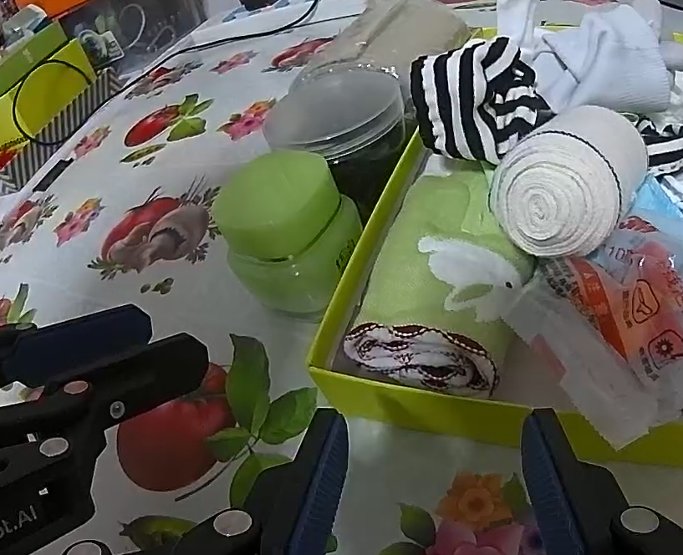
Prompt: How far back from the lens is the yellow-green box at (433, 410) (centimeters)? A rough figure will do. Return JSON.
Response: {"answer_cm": 16}

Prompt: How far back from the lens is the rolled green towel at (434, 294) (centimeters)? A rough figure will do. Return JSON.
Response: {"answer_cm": 17}

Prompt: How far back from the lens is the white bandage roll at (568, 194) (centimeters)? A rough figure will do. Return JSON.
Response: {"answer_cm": 14}

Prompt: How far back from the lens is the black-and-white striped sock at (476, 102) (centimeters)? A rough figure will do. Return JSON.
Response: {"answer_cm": 18}

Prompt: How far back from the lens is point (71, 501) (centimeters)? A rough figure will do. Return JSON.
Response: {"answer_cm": 9}

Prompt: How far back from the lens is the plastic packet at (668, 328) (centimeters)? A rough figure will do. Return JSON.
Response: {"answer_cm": 13}

